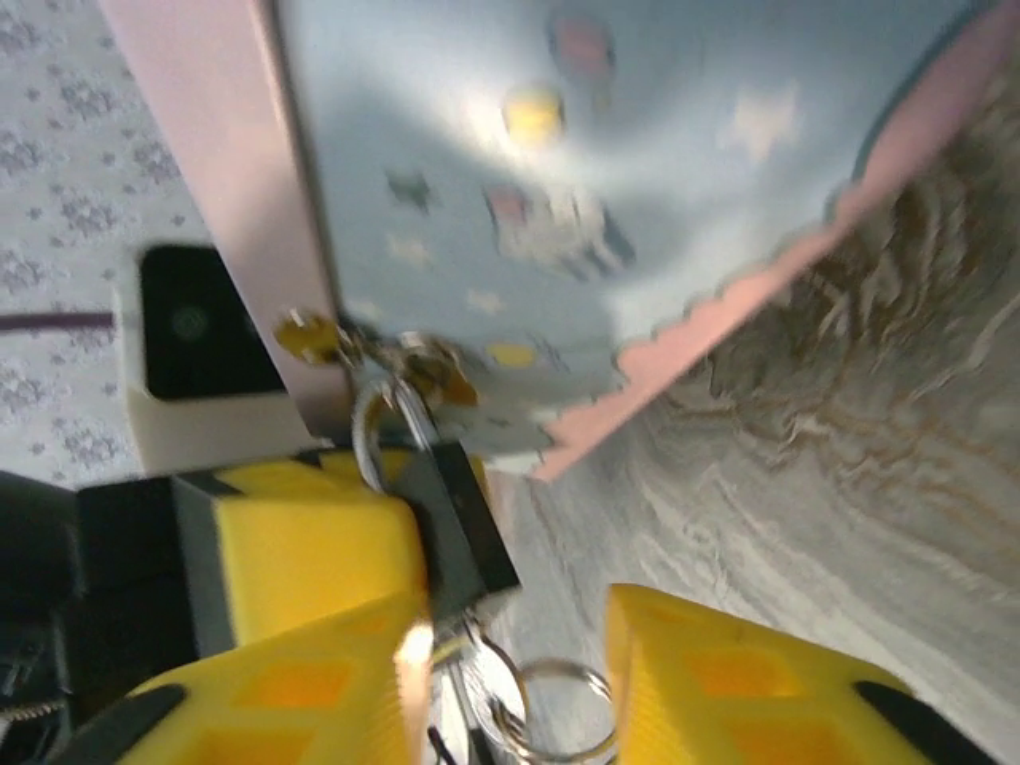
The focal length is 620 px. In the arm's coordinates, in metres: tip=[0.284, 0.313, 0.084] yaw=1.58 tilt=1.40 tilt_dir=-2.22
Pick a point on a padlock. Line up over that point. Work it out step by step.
Padlock: at (472, 574)
Where the gripper would land: (896, 596)
Offset right in the image ≈ -0.004 m
Offset up in the image ≈ 0.007 m
Image right, in the arm's axes = (cos(yaw), sin(yaw)) = (cos(1.58), sin(1.58)) = (-0.009, 1.000)
Image up, in the arm's axes = (-sin(yaw), cos(yaw)) = (-1.000, -0.009)
Move = offset right * image right + offset up * image up = -0.004 * (-0.009, 1.000) + 0.007 * (-1.000, -0.009) = (-0.007, -0.004) m
Target = tip + move = (0.284, 0.313) + (-0.007, -0.004) = (0.277, 0.309) m
Distance to move = sqrt((-0.007)^2 + (-0.004)^2) = 0.008 m
Lined up to begin with (within 0.02 m)? 0.008 < 0.02, so yes
